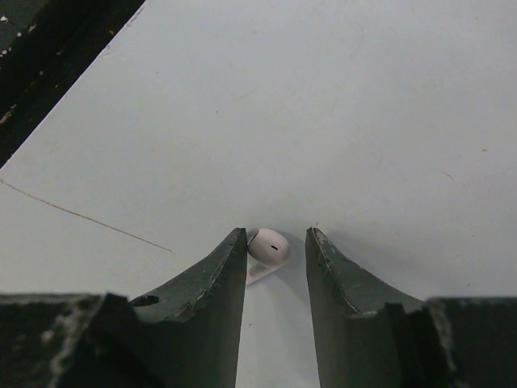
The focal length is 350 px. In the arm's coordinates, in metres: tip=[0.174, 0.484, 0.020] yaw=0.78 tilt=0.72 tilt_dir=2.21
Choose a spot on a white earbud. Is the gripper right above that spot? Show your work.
White earbud: at (268, 244)
Going straight down, the gripper lands at: (275, 233)
Gap right in the image ≈ -0.004 m
Gap up in the image ≈ -0.005 m
Image right, in the arm's axes = (cos(yaw), sin(yaw)) = (cos(0.78), sin(0.78)) = (0.711, 0.703)
Image up, in the arm's axes = (-sin(yaw), cos(yaw)) = (-0.703, 0.711)
Move = gap right * image right + gap up * image up = -0.004 * (0.711, 0.703) + (-0.005) * (-0.703, 0.711) = (0.001, -0.006) m
Target = tip + move = (0.174, 0.484) + (0.001, -0.006) = (0.175, 0.478) m
Distance to move = sqrt(0.001^2 + (-0.006)^2) = 0.006 m
Lined up (within 0.02 m)? 0.006 < 0.02, so yes
